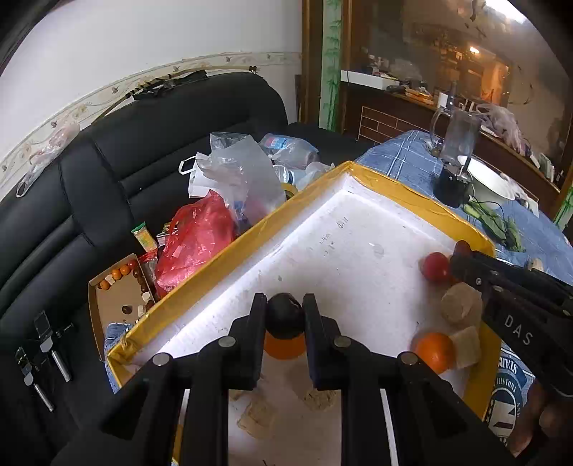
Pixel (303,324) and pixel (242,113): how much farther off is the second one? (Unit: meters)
Something like 0.675m.
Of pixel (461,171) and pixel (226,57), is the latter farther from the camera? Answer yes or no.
yes
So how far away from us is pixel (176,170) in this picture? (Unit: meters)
Roughly 0.639m from the viewpoint.
